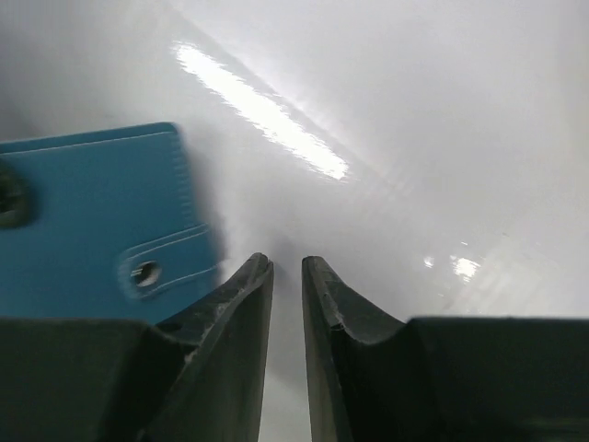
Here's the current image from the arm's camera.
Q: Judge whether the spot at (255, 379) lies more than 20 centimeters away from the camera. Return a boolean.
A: False
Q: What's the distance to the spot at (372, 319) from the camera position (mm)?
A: About 80 millimeters.
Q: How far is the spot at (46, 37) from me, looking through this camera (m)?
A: About 0.157 meters.
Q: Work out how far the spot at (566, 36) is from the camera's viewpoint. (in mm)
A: About 161 millimeters.
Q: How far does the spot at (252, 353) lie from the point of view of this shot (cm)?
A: About 8.4 centimeters.
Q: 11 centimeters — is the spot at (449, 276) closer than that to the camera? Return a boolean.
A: False
